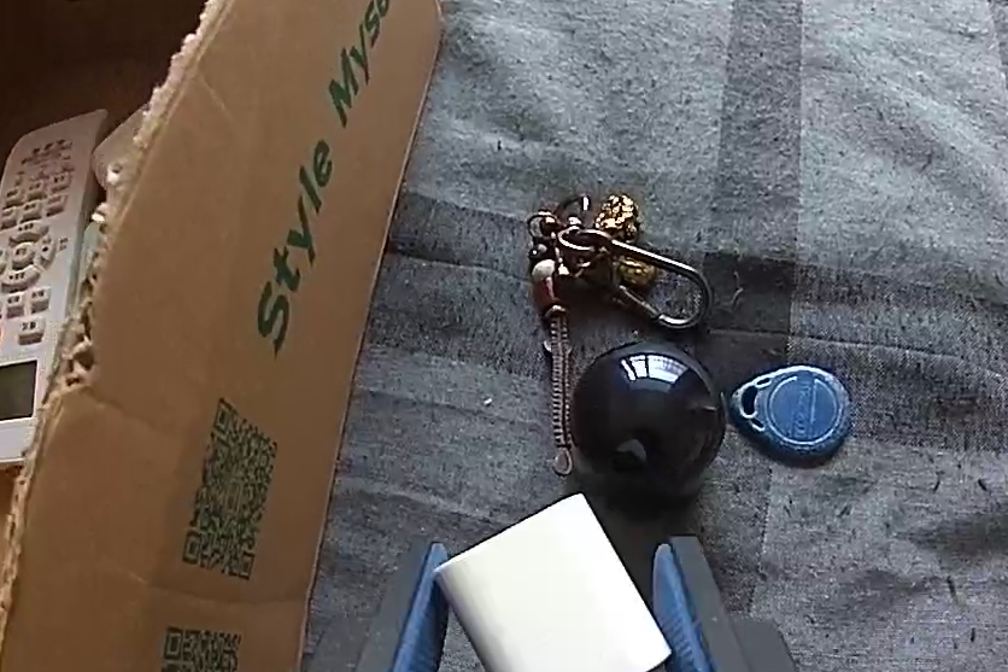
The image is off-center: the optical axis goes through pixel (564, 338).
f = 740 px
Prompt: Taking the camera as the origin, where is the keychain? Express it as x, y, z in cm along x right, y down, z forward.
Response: (1.7, -3.3, 21.7)

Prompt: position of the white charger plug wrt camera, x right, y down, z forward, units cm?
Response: (0.1, 3.7, 10.1)

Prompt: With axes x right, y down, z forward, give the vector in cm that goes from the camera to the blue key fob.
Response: (6.7, 1.3, 19.8)

